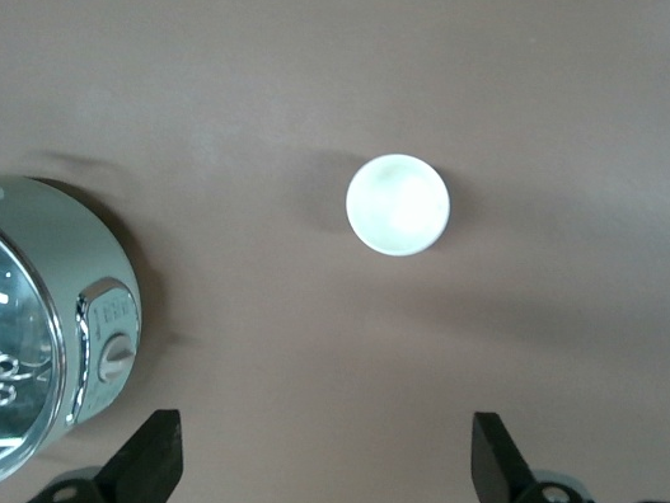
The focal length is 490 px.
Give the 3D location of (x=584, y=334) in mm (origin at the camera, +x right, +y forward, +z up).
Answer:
(239, 459, -80)

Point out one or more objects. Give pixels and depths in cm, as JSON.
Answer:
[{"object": "nearby cup", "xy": [398, 205], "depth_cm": 38.9}]

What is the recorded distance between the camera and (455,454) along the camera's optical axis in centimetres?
49.0

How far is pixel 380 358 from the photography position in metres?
0.482

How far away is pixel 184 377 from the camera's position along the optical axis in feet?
1.656

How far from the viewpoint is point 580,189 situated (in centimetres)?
43.8

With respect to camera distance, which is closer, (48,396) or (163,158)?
(48,396)

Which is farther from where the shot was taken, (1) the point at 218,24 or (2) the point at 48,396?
(1) the point at 218,24

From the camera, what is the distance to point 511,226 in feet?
1.475

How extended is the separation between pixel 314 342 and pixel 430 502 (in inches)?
8.16

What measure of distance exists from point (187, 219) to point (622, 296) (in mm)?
419

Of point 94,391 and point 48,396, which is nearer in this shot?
point 48,396

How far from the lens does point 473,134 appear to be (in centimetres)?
44.0

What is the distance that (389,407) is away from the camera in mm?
489

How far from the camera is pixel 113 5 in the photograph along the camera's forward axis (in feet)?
1.480

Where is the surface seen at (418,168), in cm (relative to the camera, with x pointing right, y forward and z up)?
(6.4, 37.1, 6.3)

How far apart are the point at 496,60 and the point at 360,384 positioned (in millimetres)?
328

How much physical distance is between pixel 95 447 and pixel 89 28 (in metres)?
0.418
